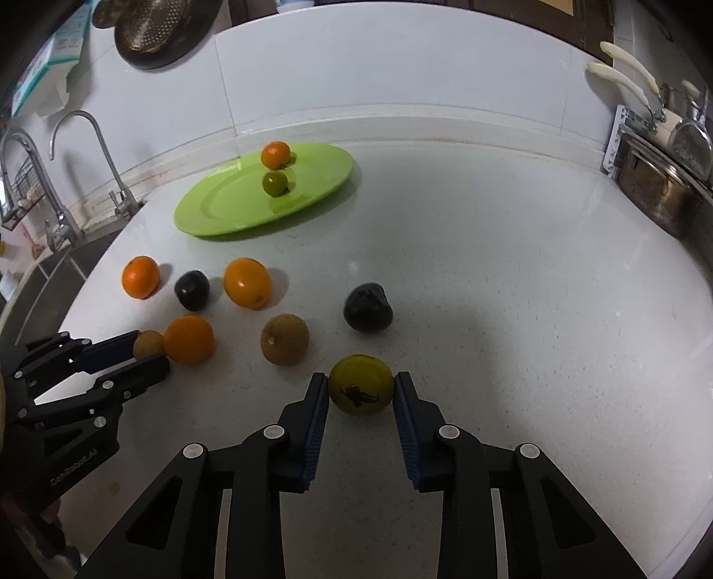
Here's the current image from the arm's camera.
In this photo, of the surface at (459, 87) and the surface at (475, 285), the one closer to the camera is the surface at (475, 285).
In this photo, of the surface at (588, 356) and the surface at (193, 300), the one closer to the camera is the surface at (588, 356).
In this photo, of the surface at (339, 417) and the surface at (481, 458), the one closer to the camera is the surface at (481, 458).
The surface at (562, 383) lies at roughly 12.7 centimetres from the camera.
